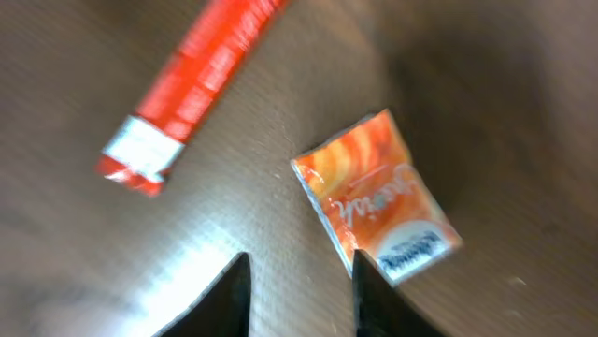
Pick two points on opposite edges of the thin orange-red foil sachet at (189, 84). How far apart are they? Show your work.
Actual span ≈ 3.0 cm
Edge pixels: (164, 67), (214, 101)
Span in the image = √((214 − 164)² + (101 − 67)²) = 60 px
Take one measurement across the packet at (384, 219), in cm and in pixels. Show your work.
Actual span ≈ 6.7 cm
Edge pixels: (337, 136), (413, 271)
Span in the image = √((413 − 337)² + (271 − 136)²) = 155 px
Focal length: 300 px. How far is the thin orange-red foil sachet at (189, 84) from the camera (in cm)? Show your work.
Distance = focal length × actual span / span in the image = 300 × 3.0 / 60 = 15.0 cm
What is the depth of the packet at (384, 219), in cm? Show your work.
Distance = focal length × actual span / span in the image = 300 × 6.7 / 155 = 13.0 cm
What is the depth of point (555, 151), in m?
0.167
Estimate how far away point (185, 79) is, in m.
0.153
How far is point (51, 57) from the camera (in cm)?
16.3
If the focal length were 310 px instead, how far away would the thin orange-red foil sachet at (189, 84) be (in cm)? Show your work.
Distance = focal length × actual span / span in the image = 310 × 3.0 / 60 = 15.5 cm
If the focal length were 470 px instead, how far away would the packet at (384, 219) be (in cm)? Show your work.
Distance = focal length × actual span / span in the image = 470 × 6.7 / 155 = 20.3 cm
